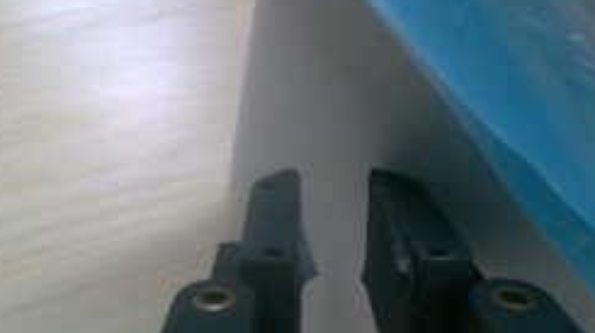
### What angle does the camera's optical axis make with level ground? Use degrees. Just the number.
41

